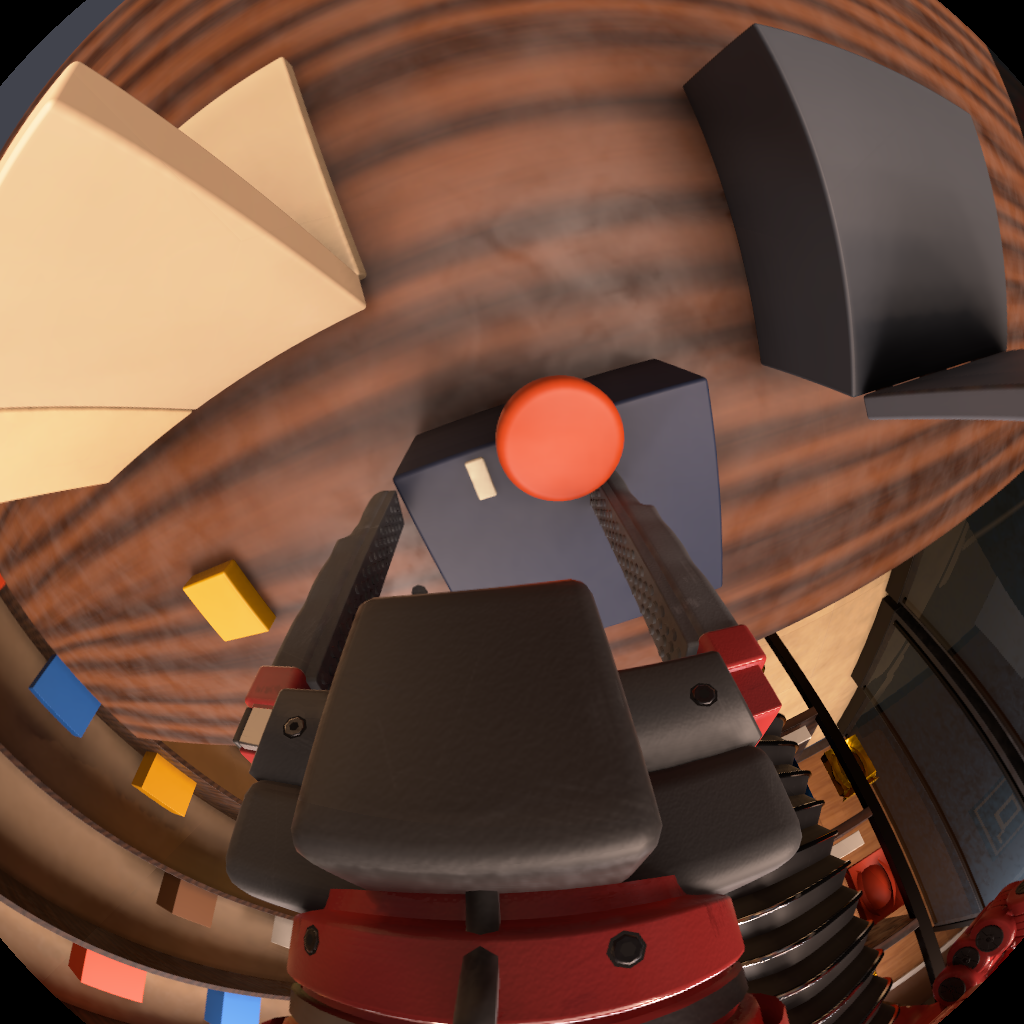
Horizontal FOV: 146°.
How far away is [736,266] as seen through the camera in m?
0.173

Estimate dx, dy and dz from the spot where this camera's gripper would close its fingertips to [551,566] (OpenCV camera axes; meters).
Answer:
(0.026, 0.032, 0.019)

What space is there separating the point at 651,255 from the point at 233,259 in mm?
190

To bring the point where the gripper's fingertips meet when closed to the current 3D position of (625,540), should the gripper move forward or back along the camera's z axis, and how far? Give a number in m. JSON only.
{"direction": "back", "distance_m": 0.048}

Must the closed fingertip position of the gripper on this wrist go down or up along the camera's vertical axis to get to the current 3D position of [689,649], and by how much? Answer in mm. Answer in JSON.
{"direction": "down", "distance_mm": 36}

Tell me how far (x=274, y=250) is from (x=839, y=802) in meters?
4.145

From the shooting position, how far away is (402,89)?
0.119 metres

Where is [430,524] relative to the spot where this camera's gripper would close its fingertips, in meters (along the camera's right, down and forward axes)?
(-0.028, 0.012, 0.005)

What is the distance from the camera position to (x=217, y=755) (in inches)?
67.13

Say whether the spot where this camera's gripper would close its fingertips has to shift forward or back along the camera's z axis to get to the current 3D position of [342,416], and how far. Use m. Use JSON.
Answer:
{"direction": "forward", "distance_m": 0.038}

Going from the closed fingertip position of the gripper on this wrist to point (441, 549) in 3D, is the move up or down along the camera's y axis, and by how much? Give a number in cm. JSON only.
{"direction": "down", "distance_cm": 2.4}

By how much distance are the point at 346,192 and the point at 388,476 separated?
16.3 centimetres

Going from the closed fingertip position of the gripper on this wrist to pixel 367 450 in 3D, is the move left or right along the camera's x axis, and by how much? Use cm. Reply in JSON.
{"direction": "left", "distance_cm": 7.5}

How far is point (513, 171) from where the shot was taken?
0.149 meters

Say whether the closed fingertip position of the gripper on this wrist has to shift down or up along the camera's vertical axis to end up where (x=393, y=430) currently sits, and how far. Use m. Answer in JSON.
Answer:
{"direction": "up", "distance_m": 0.038}

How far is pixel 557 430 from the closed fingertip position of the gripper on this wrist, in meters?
0.051

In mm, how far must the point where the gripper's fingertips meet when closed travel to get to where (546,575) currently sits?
49

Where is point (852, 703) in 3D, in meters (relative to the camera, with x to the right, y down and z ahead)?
(2.668, 1.501, 2.085)

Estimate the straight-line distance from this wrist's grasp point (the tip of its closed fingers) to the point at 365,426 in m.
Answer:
0.094

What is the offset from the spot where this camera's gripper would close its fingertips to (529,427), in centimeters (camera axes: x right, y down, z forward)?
(1.3, -2.0, -4.2)
